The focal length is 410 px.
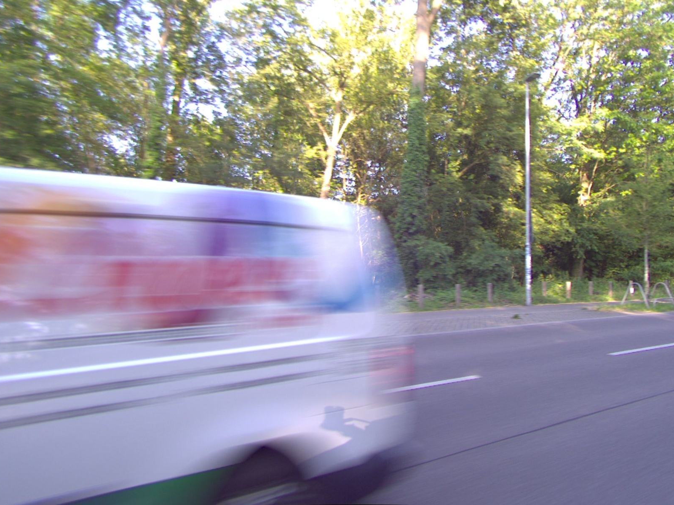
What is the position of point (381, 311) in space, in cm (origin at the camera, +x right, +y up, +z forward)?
(23, -29, 211)

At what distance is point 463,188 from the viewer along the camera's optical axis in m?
24.0

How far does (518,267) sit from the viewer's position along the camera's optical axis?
74.9 feet

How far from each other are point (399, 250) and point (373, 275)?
0.24m

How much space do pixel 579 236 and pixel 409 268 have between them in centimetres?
2482

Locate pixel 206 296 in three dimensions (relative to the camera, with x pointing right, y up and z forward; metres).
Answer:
(-0.54, -0.18, 1.76)

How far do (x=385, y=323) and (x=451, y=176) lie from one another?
71.1 ft

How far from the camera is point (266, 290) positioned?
1874mm

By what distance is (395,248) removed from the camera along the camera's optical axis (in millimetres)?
2281

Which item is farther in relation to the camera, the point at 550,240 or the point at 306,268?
the point at 550,240

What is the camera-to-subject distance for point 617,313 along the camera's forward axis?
490 inches

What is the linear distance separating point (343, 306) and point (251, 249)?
0.51m

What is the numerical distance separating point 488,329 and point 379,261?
2.76ft

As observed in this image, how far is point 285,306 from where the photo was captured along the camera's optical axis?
190 centimetres

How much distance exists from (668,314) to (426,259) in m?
13.6

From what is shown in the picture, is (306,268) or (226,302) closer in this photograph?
(226,302)

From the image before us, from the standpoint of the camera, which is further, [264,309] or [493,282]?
[493,282]

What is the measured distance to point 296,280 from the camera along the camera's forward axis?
194 centimetres

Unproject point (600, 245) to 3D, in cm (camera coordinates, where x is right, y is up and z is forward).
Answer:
(1748, 41, 2660)

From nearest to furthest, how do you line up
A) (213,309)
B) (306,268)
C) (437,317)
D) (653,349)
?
(213,309)
(306,268)
(437,317)
(653,349)

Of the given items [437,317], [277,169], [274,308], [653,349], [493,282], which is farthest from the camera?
[277,169]

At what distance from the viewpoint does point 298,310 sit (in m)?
1.91

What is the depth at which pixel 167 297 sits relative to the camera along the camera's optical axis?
1.70m
